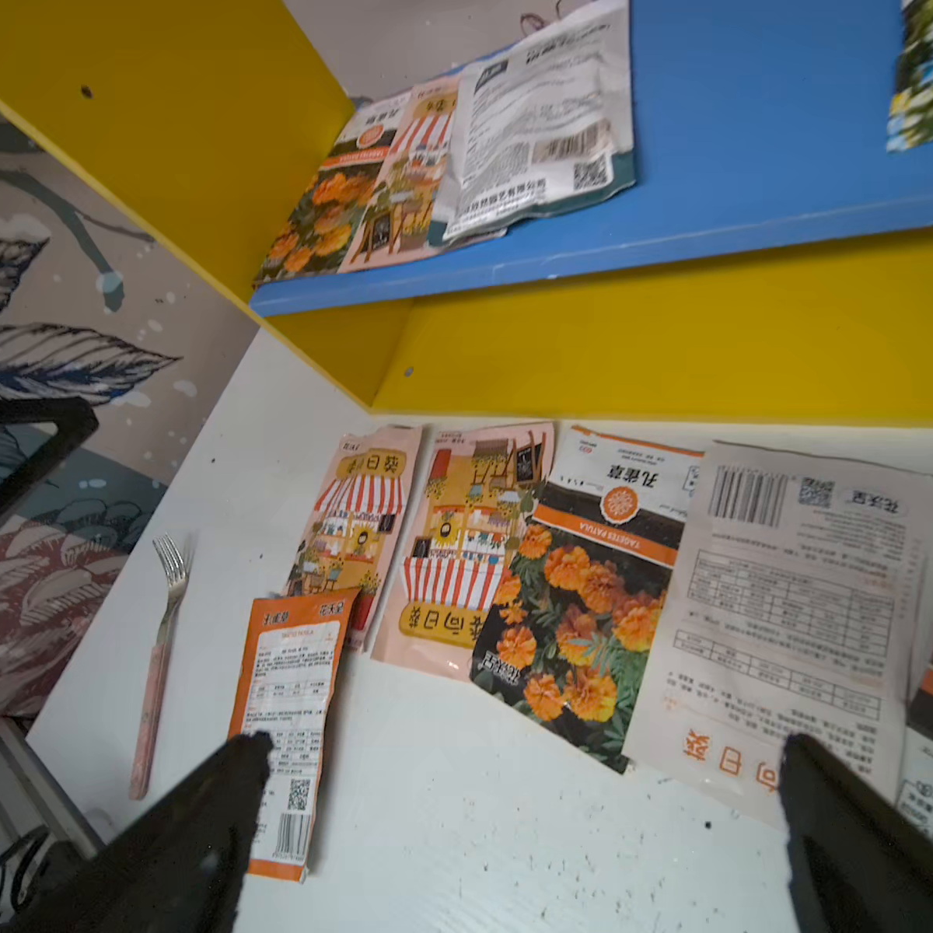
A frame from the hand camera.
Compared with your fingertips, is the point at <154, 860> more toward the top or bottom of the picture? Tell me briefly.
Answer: The point at <154, 860> is closer to the bottom edge than the fingertips.
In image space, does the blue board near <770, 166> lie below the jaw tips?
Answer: No.
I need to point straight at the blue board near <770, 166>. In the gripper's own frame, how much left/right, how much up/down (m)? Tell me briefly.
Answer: Move 0.099 meters right and 0.092 meters up.
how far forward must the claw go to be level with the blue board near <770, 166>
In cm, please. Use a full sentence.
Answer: The remaining forward travel before the fingers are even with the blue board near <770, 166> is 17.4 centimeters.
